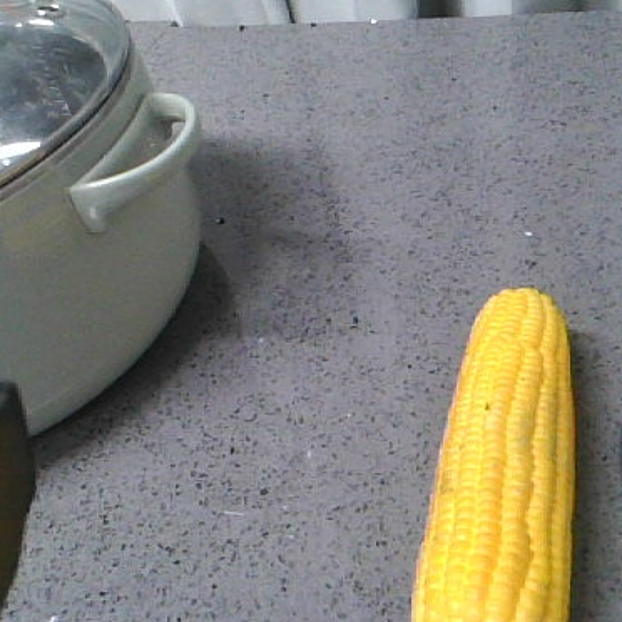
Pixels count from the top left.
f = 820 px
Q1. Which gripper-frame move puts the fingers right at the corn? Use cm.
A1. 5.7cm right, 12.1cm down and 10.5cm forward.

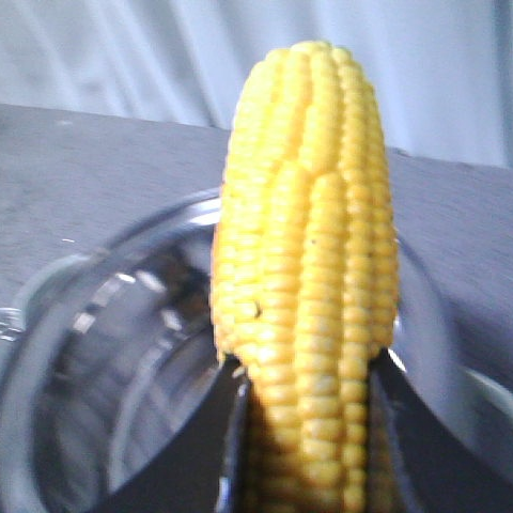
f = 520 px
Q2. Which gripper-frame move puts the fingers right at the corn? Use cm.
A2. 0.2cm right, 2.7cm up and 0.4cm back.

